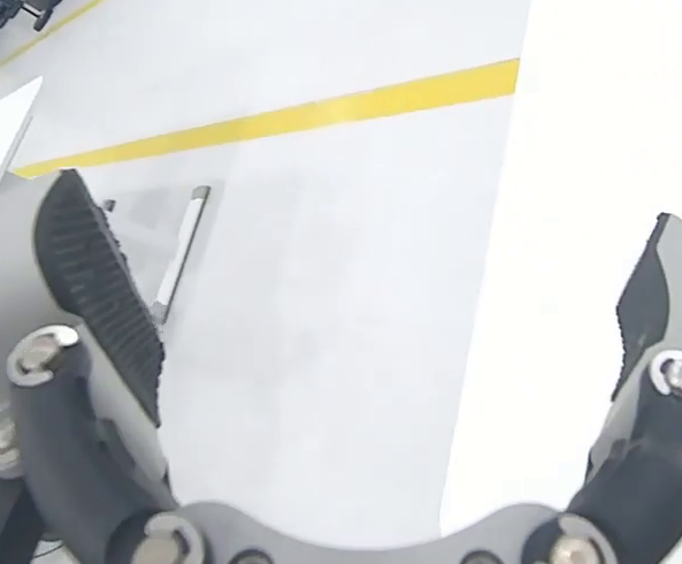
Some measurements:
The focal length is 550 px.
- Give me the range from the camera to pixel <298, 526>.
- approx. 1310 millimeters
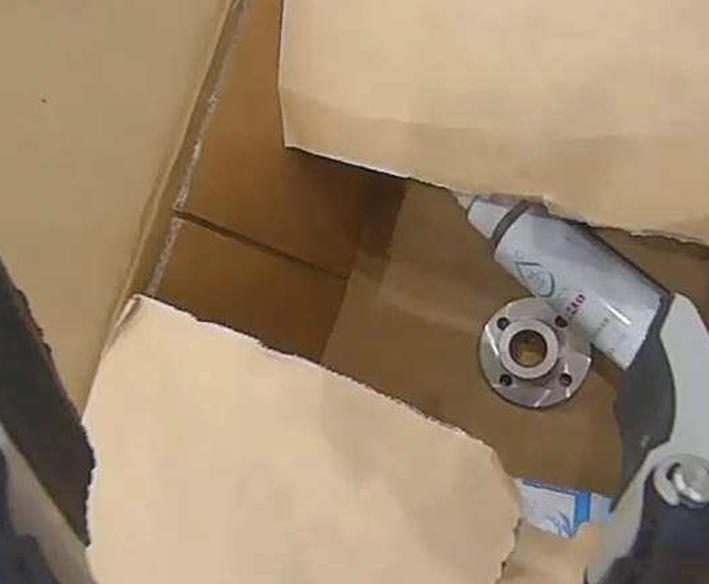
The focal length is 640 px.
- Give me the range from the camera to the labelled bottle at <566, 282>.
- approx. 292 millimeters
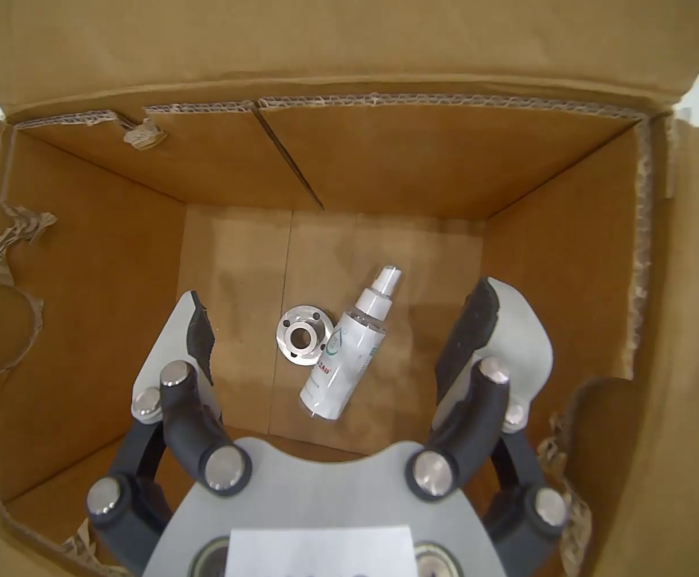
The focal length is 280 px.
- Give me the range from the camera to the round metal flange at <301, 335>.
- approx. 249 millimeters
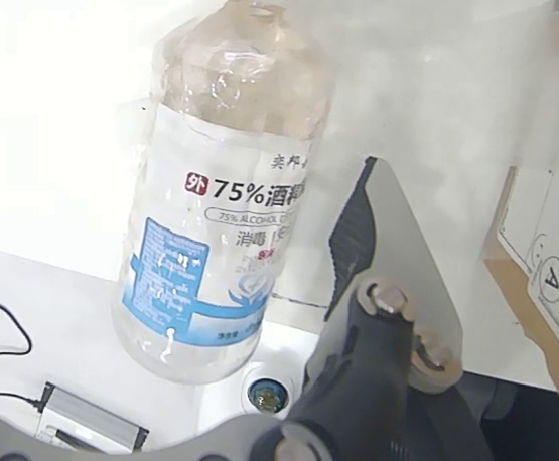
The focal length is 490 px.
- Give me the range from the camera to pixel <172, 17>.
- approx. 191 millimeters
